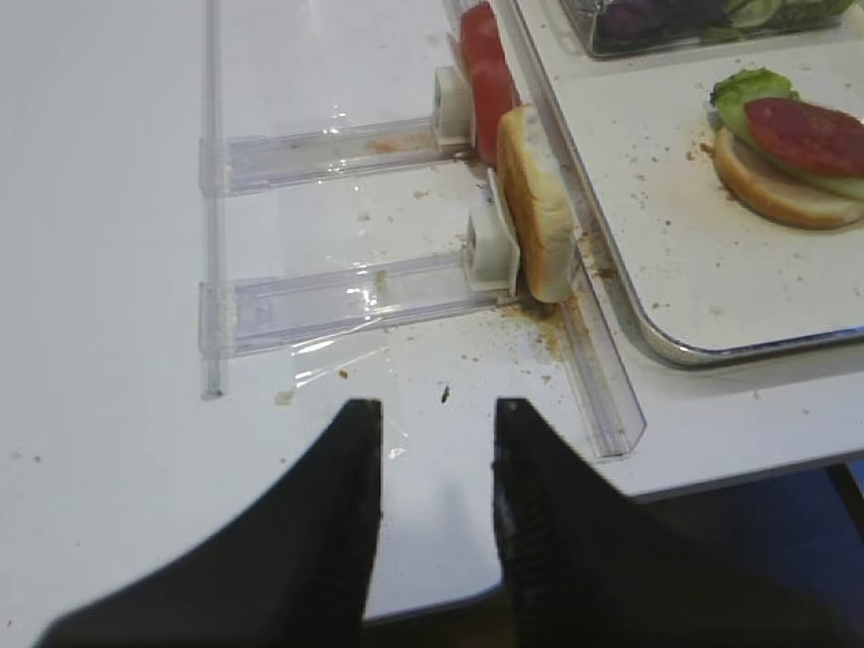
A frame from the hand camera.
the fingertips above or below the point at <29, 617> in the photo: Above.
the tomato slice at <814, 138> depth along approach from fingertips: 0.240 meters.
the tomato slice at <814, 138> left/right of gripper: Right.
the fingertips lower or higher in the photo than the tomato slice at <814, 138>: Lower.
